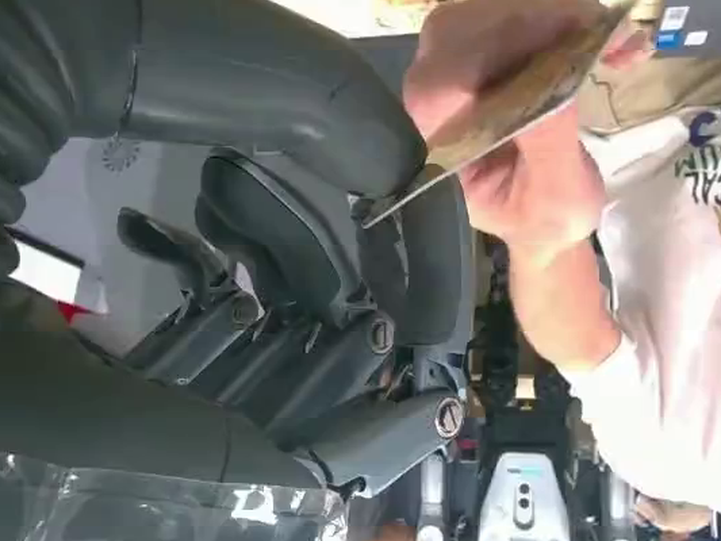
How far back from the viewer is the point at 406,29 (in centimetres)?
50.7

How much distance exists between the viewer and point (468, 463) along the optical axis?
6.227 feet

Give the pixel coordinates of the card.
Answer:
(520,99)

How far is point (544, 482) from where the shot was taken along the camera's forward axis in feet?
5.58

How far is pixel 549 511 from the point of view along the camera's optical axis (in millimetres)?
1676

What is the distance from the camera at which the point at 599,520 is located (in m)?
1.79

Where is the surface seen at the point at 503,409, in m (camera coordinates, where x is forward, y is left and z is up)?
(1.837, -0.464, -0.448)

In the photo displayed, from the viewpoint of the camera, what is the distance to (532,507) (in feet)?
5.55

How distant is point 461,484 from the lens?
74.81 inches

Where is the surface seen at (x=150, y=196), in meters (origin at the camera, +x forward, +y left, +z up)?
(1.242, 0.422, 0.149)

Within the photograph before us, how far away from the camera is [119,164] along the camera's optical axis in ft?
4.19
